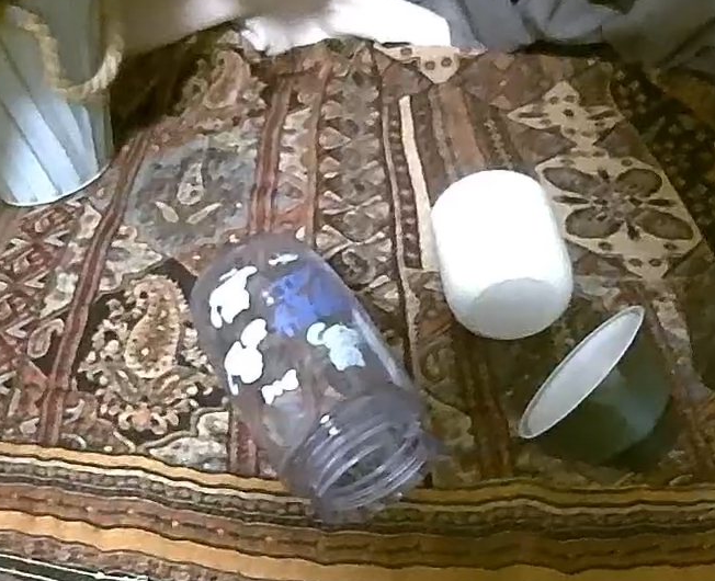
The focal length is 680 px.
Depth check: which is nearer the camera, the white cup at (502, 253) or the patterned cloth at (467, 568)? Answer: the patterned cloth
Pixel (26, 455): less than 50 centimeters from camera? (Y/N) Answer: Y
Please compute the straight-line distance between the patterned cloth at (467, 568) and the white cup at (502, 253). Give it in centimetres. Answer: 14.5 centimeters
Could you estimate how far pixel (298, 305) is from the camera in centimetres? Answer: 26.8 centimeters
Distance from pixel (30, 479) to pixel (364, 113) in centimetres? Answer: 36.1 centimeters
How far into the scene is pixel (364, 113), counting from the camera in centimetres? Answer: 51.7 centimeters
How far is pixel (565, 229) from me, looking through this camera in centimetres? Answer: 41.1 centimeters
